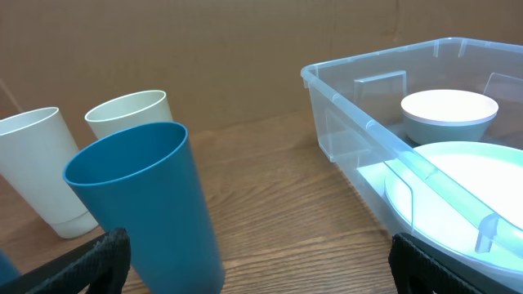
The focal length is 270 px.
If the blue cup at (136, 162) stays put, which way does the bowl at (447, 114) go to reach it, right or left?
left
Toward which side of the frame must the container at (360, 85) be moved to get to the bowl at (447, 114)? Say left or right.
right
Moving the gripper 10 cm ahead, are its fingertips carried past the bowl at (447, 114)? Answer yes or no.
no
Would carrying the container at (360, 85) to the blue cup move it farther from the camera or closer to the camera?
closer
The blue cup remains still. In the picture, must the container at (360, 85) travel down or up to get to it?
down
